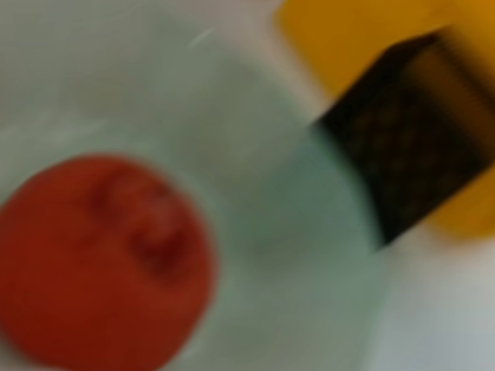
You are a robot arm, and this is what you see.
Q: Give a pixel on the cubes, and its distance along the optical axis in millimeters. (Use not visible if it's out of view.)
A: not visible
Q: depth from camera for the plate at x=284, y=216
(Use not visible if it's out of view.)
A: roughly 349 mm
